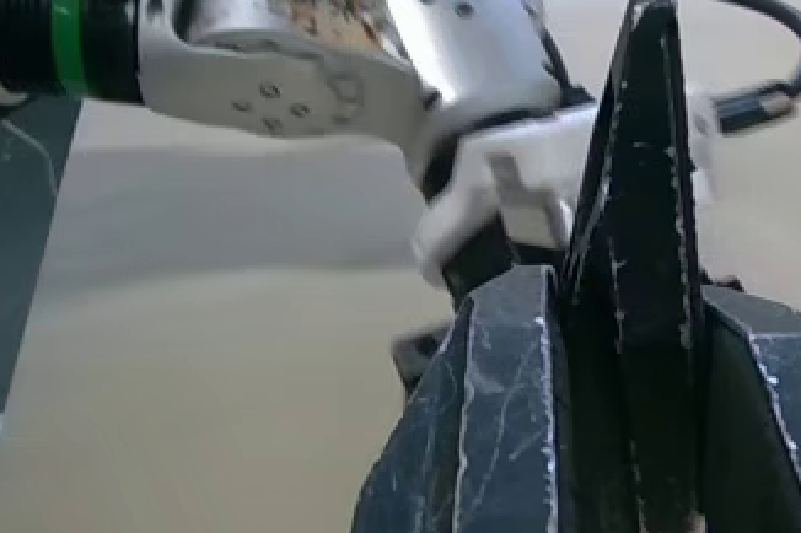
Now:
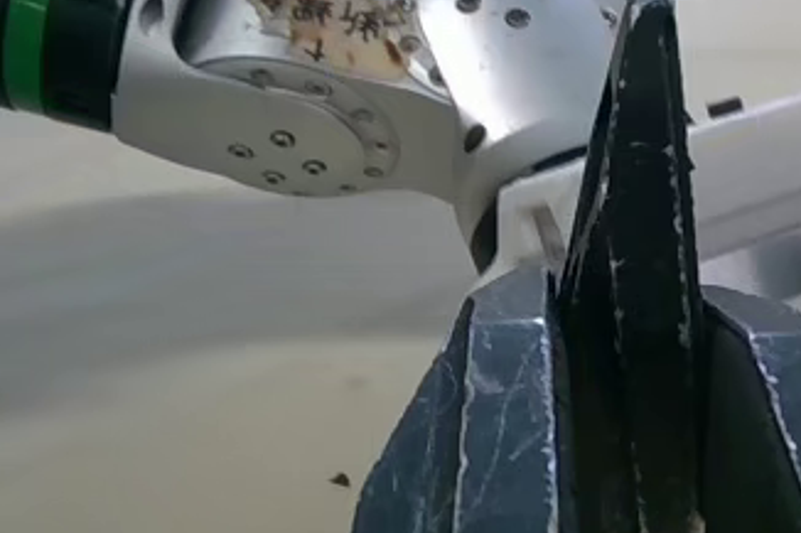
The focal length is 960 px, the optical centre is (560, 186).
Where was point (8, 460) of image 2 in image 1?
[108, 485]
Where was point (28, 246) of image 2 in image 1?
[113, 280]
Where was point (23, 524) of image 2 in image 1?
out of view
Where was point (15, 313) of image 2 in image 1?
[106, 345]
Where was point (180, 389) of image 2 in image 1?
[253, 428]
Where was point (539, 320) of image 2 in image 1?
on the gripper
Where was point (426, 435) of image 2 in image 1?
on the gripper
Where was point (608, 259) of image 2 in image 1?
on the gripper
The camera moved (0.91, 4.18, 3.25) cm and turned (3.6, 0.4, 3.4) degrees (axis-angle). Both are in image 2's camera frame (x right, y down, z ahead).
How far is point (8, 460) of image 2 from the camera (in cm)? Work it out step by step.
Match in image 1: (108, 485)
Lens distortion: too large to triangulate
Depth by eye ≈ 22.3 cm
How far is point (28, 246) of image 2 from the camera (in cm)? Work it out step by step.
Match in image 1: (113, 280)
Lens distortion: small
With the camera's turn undone = (113, 280) rotated by (-3.6, -0.4, -3.4) degrees = (109, 369)
Parallax in y = 369 - 246 = 123 px
Pixels from centre = 369 - 186 = 183 px
Depth = (focal length × move down - pixels from centre × move ahead) / parallax = (960 × 4.18 - 183 × 3.25) / 123 = (4012.8 - 594.75) / 123 = 3418.05 / 123 = 27.8 cm
